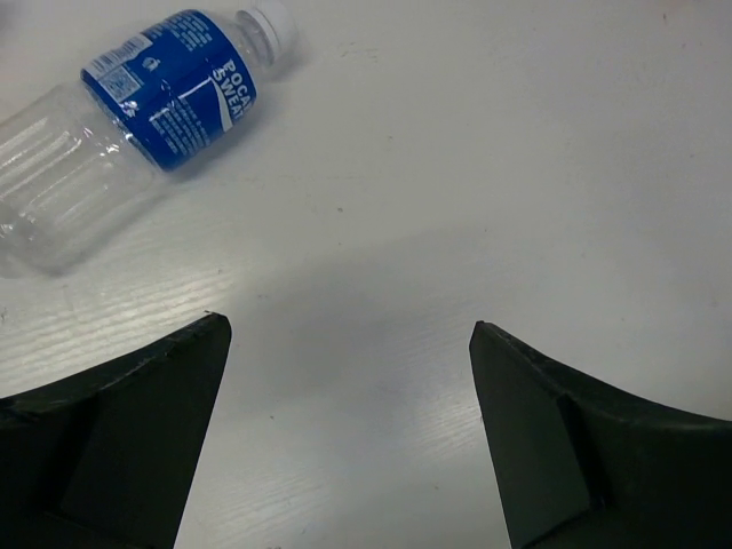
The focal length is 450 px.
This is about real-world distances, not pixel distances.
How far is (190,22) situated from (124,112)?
58mm

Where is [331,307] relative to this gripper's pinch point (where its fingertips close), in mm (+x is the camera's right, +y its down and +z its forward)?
(-17, 2, 148)

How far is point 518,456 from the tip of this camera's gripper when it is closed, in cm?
6.7

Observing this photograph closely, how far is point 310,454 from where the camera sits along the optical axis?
289 millimetres

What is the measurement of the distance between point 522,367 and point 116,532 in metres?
0.090

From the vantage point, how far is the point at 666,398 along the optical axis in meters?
0.366

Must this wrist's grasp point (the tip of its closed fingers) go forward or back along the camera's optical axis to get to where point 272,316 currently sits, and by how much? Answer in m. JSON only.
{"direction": "forward", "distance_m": 0.138}

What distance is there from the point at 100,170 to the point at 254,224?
0.095m

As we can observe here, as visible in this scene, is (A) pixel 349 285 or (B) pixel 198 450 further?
(A) pixel 349 285

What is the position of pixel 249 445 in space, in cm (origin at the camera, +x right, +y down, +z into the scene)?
(-7.3, 10.4, 28.0)

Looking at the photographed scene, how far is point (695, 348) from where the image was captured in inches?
14.81

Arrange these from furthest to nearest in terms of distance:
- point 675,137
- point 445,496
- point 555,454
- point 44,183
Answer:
1. point 675,137
2. point 445,496
3. point 44,183
4. point 555,454

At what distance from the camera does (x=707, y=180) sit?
1.276 feet

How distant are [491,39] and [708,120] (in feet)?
0.716

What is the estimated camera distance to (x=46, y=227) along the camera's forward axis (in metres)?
0.257

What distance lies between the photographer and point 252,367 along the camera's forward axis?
0.283 m

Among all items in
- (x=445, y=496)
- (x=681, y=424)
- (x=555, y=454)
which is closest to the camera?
(x=681, y=424)

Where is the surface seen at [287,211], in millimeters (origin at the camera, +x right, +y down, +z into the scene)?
(-51, -44, 293)

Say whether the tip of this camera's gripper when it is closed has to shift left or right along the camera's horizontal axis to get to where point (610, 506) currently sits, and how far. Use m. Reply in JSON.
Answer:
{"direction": "right", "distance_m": 0.043}

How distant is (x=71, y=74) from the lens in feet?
0.867

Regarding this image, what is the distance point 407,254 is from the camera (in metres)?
0.313

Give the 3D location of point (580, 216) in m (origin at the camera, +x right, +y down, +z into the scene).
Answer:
(0.169, -0.049, 0.352)

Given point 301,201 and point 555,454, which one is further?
point 301,201

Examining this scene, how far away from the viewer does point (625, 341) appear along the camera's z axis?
358 mm

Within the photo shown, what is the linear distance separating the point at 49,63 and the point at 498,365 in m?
0.303

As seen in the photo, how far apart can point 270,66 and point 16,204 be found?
17.1 centimetres

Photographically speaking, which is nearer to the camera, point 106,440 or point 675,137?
point 106,440
